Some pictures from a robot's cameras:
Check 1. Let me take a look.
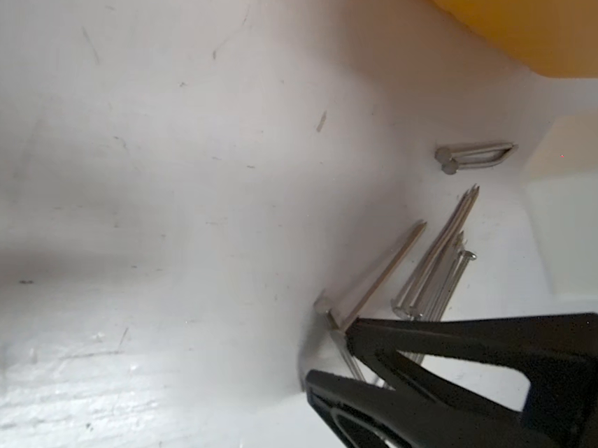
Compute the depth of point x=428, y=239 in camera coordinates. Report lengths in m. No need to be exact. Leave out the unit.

0.24

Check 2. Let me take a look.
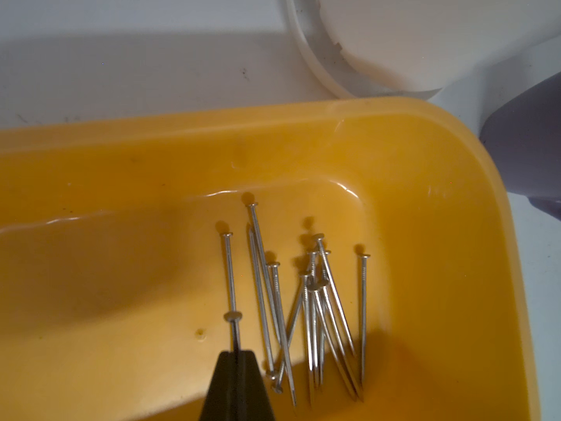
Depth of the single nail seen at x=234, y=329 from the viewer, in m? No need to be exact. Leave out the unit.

0.13

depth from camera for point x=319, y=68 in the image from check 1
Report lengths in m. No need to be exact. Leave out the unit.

0.17

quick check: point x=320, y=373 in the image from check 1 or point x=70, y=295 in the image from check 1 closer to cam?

point x=70, y=295 in the image from check 1

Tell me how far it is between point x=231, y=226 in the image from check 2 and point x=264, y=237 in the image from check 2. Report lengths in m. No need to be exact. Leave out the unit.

0.02

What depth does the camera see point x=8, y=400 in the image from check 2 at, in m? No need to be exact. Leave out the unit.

0.10

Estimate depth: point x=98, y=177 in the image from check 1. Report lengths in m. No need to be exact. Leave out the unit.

0.11

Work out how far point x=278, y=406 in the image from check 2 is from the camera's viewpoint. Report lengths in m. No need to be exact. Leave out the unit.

0.14

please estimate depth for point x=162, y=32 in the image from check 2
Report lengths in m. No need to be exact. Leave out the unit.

0.13

